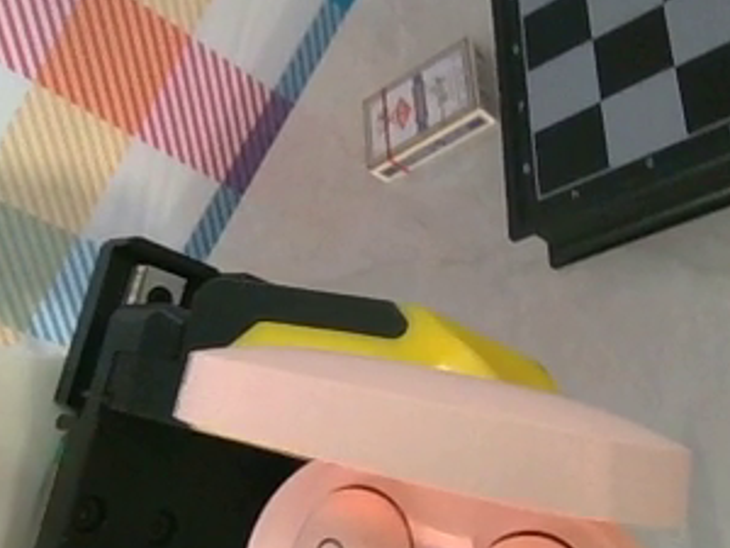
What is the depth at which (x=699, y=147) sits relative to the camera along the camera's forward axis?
0.430m

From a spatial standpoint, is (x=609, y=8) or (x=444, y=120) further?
(x=444, y=120)

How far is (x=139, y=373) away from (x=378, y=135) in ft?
1.564

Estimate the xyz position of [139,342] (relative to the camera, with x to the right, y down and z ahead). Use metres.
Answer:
(-0.039, 0.012, 0.164)

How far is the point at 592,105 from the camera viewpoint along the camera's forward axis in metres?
0.481

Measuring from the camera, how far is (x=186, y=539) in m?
0.175

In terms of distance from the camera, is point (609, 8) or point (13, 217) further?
point (13, 217)

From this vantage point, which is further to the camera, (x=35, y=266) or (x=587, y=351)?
(x=35, y=266)

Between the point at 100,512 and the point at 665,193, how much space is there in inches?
13.68

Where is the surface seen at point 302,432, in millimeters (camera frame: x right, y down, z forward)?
(-6, 16, 99)

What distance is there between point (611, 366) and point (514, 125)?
13.9cm

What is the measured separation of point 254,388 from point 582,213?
381mm

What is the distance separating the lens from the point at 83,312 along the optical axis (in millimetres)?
182

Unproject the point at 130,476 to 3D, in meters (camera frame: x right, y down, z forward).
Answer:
(-0.042, 0.036, 0.168)

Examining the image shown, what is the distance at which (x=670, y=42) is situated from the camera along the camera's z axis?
1.516ft

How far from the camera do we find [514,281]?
52.8 centimetres

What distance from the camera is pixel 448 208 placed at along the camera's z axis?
58.3 cm

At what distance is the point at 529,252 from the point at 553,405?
17.19 inches

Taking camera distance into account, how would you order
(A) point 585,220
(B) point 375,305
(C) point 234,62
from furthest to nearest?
(C) point 234,62 → (A) point 585,220 → (B) point 375,305

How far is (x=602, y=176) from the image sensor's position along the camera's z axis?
46.1 cm

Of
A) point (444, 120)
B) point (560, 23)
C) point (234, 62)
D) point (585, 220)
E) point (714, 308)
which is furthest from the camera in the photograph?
point (234, 62)

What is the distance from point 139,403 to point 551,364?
14.09 inches

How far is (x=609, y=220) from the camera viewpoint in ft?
1.553
